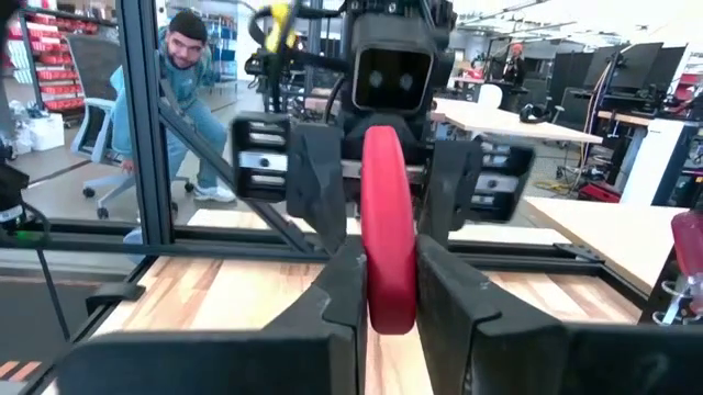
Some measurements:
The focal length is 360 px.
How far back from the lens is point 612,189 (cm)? about 252.9 cm
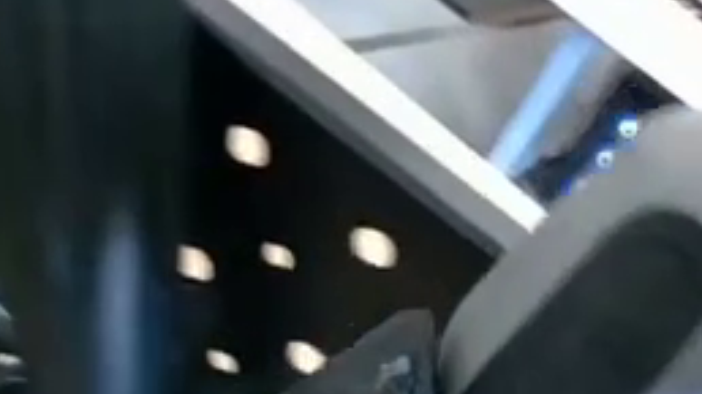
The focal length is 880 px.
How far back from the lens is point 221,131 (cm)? about 14.0 cm
